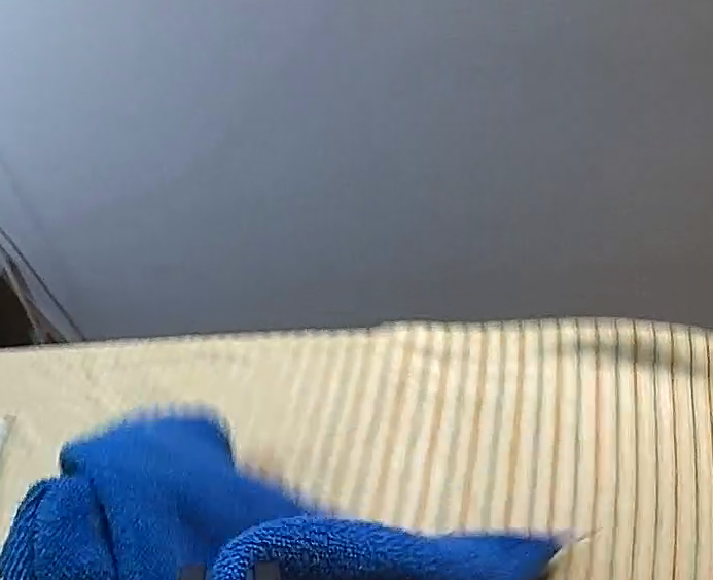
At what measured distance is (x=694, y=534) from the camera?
0.212 metres

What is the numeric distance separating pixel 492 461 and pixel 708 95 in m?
0.379

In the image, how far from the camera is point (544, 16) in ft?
1.428

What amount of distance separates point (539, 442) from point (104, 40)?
478 mm

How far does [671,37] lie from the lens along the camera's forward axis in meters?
0.419

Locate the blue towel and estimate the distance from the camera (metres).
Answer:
[327, 558], 0.124 metres

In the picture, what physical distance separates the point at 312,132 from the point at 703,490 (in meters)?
0.429

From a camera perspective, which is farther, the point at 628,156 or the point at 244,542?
the point at 628,156

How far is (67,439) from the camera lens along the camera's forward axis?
1.039ft

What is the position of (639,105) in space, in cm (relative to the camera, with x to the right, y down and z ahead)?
(23.2, -15.6, 46.7)

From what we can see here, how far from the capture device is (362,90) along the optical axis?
512mm

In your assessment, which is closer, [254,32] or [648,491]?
[648,491]

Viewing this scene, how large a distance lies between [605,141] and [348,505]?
1.286 feet

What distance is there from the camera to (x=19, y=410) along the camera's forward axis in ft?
1.131

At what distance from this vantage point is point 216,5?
0.471 m

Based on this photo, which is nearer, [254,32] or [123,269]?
[254,32]

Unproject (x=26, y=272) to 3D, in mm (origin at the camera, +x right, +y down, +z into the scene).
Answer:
(-428, -36, 758)

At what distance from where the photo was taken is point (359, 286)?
0.682 m
